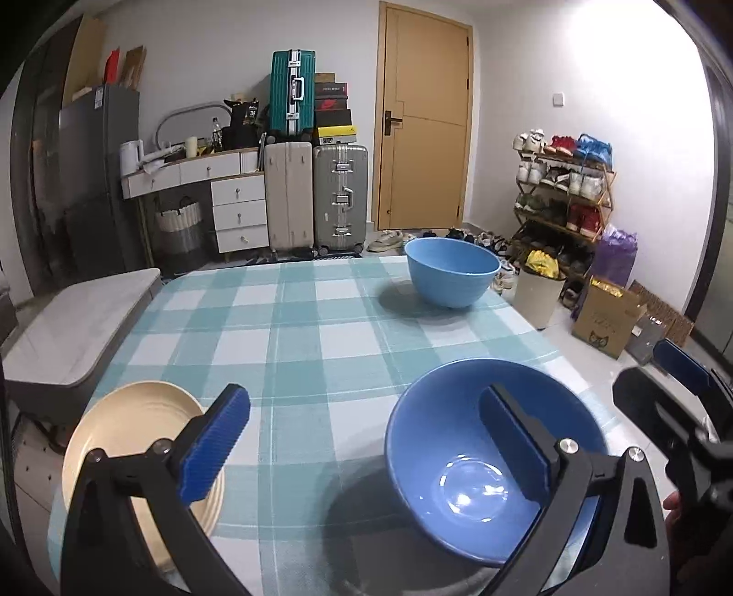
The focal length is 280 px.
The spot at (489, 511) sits 163 mm from the camera.
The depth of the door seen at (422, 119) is 1989 mm.
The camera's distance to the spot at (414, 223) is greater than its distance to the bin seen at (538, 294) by 1407 mm.
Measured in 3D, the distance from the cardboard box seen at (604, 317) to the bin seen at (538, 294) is 397 mm.
